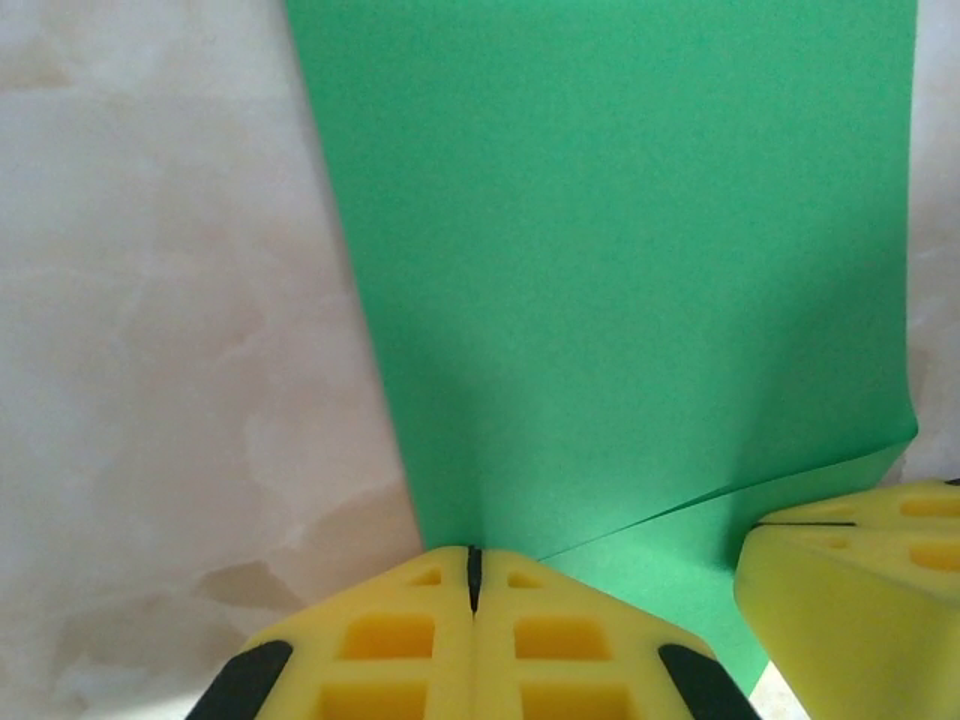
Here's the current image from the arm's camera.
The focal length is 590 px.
Operator question: is the green sheet located at [624, 210] on the right of the gripper?
yes
In the picture from the camera on the wrist, what's the up/down difference between the green sheet located at [624, 210] and the gripper's direction line?
up: 54 millimeters
Compute the distance along the gripper's forward axis from the finger tips to the green sheet located at [624, 210].
20 millimeters
